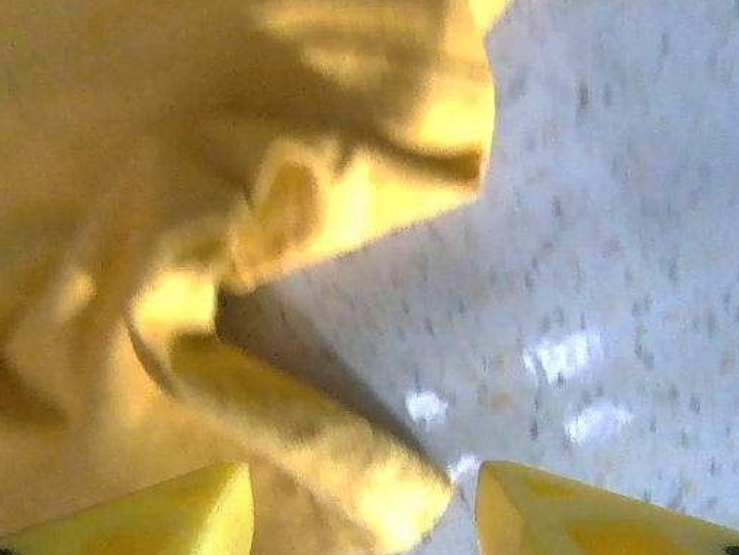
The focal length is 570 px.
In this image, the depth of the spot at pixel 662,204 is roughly 4.4in.
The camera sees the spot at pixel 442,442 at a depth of 4.9in.
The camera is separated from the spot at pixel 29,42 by 4.3in.
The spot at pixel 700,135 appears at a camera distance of 4.3in.
